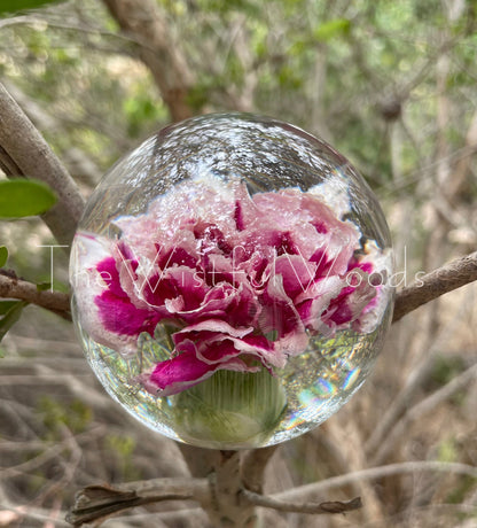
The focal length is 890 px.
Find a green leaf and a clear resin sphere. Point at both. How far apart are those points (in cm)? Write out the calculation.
Green leaf: pixel (331, 29), depth ≈ 44.8 cm
Clear resin sphere: pixel (233, 281), depth ≈ 20.5 cm
Offset across the image ≈ 13.1 cm
Depth offset = 44.8 - 20.5 = 24.3 cm
Straight-line distance = √(offset across the image² + depth offset²) = √(13.1² + 24.3²) = 27.6 cm
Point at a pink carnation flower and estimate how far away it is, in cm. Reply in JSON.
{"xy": [225, 280], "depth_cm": 20.6}
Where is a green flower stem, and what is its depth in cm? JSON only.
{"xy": [231, 409], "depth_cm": 21.6}
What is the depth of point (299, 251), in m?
0.21
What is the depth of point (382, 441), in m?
0.59
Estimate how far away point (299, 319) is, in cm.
20.8
